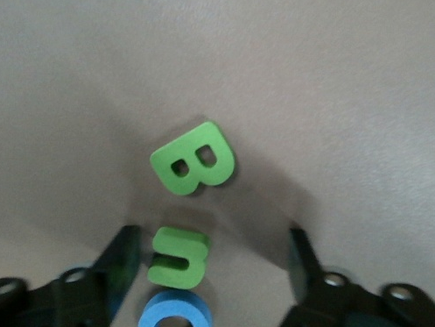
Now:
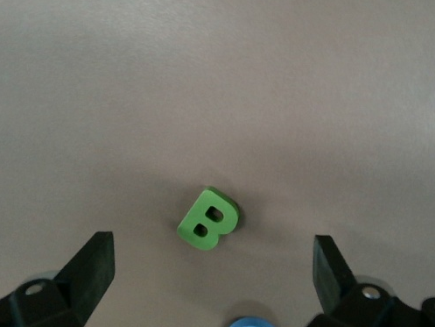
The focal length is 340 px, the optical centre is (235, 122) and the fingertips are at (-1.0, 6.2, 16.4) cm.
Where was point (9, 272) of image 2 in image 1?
out of view
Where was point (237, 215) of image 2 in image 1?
[233, 168]
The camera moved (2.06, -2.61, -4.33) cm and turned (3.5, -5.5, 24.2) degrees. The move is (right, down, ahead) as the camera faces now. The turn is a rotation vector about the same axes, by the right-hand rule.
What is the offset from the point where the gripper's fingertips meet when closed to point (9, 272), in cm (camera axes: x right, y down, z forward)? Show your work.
Same point in image 1: out of view, so can't triangulate
Depth ≈ 20.1 cm
Right of the camera ≈ -13.5 cm
Down from the camera ≈ 9.0 cm
From the fingertips = (right, down, depth) - fingertips = (-13.5, 9.0, 20.1) - (-1.0, 6.2, 16.4) = (-12.5, 2.8, 3.7) cm
If I closed now, would that point be between the fingertips? no
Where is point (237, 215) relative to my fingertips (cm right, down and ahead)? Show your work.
Same point in image 1: (233, 168)
Lens distortion: small
Corrected for the turn = (233, 168) rotated by (-3.5, 5.5, -24.2) degrees = (289, 179)
Parallax in x = 289 - 237 = 52 px
Pixels from centre = 289 - 235 = 54 px
Depth = (focal length × move right - pixels from centre × move ahead) / parallax = (340 × 2.06 - 54 × (-4.33)) / 52 = (700.4 - (-233.82)) / 52 = 934.22 / 52 = 18.0 cm
Right of the camera = (x - centre x) × depth / focal length = (237 - 235) × 18.0 / 340 = 0.1 cm
Down from the camera = (y - centre y) × depth / focal length = (215 - 122) × 18.0 / 340 = 4.9 cm
From the fingertips = (right, down, depth) - fingertips = (0.1, 4.9, 18.0) - (-1.0, 6.2, 16.4) = (1.1, -1.3, 1.6) cm
If I closed now, would that point be between the fingertips? no
